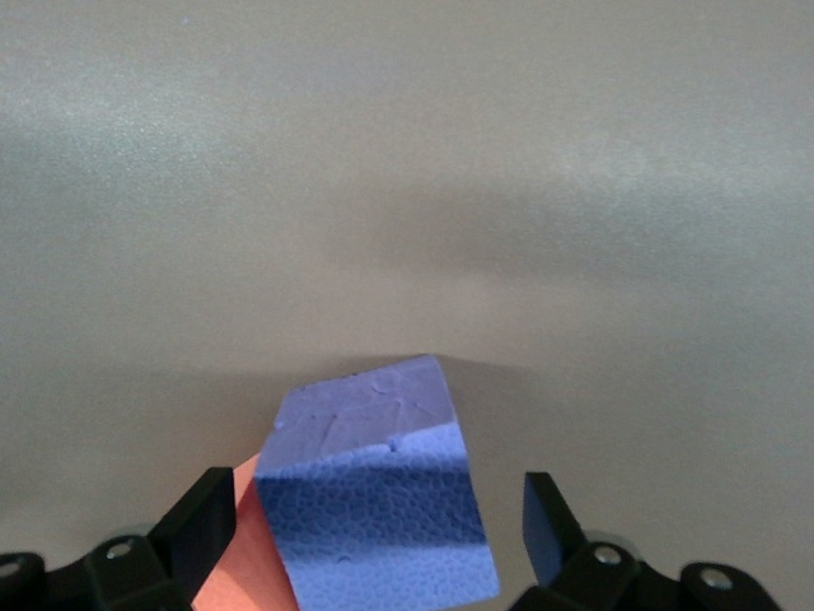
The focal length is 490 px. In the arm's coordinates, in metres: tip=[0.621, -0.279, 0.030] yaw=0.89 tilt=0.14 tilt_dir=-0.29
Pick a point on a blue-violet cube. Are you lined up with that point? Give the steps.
Blue-violet cube: pixel (377, 497)
Going straight down, the gripper lands at: (380, 497)
Error right in the image ≈ 0.000 m
Error up in the image ≈ 0.017 m
Image right, in the arm's axes = (cos(yaw), sin(yaw)) = (cos(0.89), sin(0.89)) = (0.629, 0.777)
Image up, in the arm's axes = (-sin(yaw), cos(yaw)) = (-0.777, 0.629)
Move = error right × image right + error up × image up = 0.000 × (0.629, 0.777) + 0.017 × (-0.777, 0.629) = (-0.013, 0.011) m
Goal = tip + move = (0.621, -0.279) + (-0.013, 0.011) = (0.608, -0.268) m
Length of the move = √((-0.013)² + 0.011²) = 0.017 m
Lined up (within 0.02 m)? 0.017 < 0.02, so yes
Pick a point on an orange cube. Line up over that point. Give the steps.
Orange cube: pixel (243, 568)
Going straight down, the gripper lands at: (380, 497)
Error right in the image ≈ -0.040 m
Error up in the image ≈ -0.006 m
Image right, in the arm's axes = (cos(yaw), sin(yaw)) = (cos(0.89), sin(0.89)) = (0.629, 0.777)
Image up, in the arm's axes = (-sin(yaw), cos(yaw)) = (-0.777, 0.629)
Move = error right × image right + error up × image up = -0.040 × (0.629, 0.777) + (-0.006) × (-0.777, 0.629) = (-0.020, -0.035) m
Goal = tip + move = (0.621, -0.279) + (-0.020, -0.035) = (0.601, -0.314) m
Length of the move = √((-0.020)² + (-0.035)²) = 0.040 m
Lined up already (within 0.02 m)? 0.040 ≥ 0.02, so no
